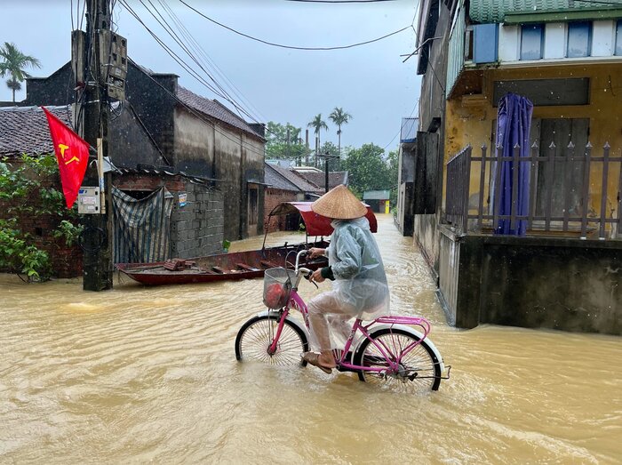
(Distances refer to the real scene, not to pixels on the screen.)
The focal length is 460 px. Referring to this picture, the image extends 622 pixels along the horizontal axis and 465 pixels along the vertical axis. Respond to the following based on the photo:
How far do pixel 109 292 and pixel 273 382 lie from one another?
5512mm

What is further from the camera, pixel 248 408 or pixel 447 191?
pixel 447 191

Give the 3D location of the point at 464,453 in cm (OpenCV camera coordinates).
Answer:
(101, 146, 303)

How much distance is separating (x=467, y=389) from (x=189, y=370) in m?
2.62

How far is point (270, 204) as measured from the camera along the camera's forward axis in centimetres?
2756

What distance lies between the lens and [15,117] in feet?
42.4

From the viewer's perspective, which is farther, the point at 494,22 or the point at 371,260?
the point at 494,22

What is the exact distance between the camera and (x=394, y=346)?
3.91 metres

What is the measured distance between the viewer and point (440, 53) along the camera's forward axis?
11188 mm

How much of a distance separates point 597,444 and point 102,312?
6422mm

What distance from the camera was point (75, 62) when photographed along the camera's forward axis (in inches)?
328

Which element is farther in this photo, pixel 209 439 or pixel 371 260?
pixel 371 260

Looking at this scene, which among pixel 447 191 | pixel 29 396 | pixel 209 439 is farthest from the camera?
pixel 447 191

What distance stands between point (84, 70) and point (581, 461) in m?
9.03

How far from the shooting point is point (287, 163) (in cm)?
4747

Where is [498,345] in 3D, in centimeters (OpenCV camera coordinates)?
(214, 129, 526)

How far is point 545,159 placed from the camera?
549 cm

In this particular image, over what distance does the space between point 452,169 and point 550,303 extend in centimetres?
257

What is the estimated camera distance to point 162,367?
4.61m

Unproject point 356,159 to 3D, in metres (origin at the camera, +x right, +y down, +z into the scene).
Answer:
(5.94, -9.46, 59.72)

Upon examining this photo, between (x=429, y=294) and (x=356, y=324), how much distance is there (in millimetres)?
5231

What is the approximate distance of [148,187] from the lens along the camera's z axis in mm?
11555

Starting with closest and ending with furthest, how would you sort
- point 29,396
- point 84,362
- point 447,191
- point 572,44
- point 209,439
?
point 209,439 → point 29,396 → point 84,362 → point 572,44 → point 447,191
